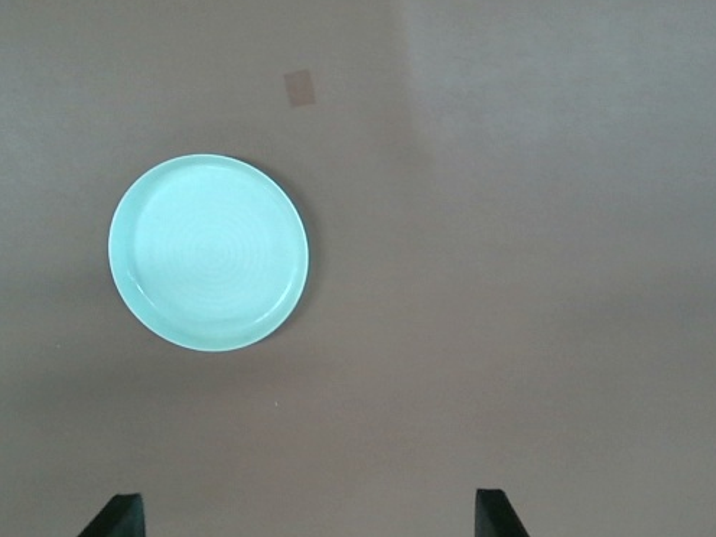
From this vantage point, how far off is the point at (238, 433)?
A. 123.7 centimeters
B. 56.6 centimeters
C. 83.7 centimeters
B
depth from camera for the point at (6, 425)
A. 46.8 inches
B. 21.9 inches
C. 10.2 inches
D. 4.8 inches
B
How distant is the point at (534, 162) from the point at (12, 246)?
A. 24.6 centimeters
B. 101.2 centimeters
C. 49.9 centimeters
C
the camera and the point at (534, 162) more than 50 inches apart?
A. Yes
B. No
B
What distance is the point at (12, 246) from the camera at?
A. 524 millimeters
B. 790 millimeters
A
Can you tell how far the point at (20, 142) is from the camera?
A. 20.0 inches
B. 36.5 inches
A
